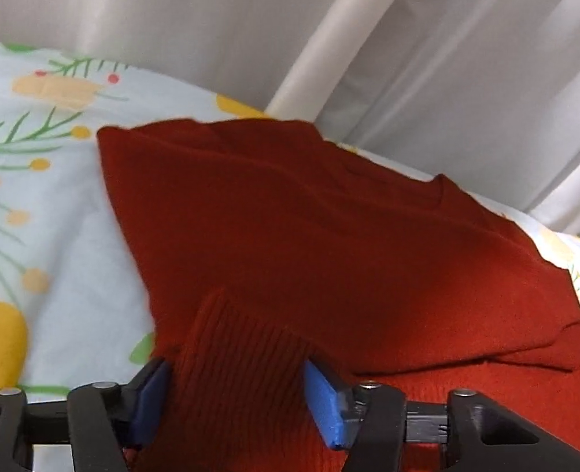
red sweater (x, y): 350,237
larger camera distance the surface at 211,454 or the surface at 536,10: the surface at 536,10
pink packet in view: no
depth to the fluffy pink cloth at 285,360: not in view
